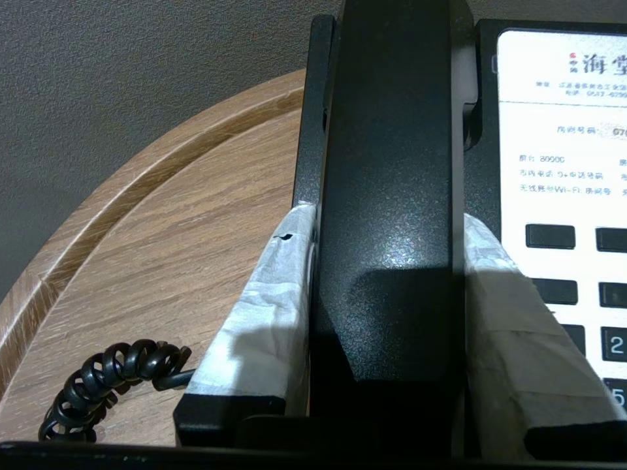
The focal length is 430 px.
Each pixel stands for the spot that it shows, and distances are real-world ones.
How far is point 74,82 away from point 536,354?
0.343 metres

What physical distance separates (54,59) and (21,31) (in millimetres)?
25

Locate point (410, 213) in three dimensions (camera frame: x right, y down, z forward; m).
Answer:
(0.022, -0.005, 0.096)

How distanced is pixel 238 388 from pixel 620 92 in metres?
0.170

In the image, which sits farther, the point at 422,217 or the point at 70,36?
the point at 70,36

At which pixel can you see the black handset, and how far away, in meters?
(390, 164), 0.101 meters

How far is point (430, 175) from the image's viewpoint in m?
0.097

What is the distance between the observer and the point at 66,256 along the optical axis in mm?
199

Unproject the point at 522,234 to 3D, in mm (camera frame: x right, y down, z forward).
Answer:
(74, 0, 145)

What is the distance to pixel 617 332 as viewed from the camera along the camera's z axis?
135mm

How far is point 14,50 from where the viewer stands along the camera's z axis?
277 millimetres

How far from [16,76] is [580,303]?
0.351 meters

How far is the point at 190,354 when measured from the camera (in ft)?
0.620

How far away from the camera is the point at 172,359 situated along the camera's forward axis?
179 mm

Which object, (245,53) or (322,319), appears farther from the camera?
(245,53)

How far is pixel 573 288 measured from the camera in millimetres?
139

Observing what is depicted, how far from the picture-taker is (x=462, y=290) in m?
0.089

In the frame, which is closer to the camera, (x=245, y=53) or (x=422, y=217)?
(x=422, y=217)
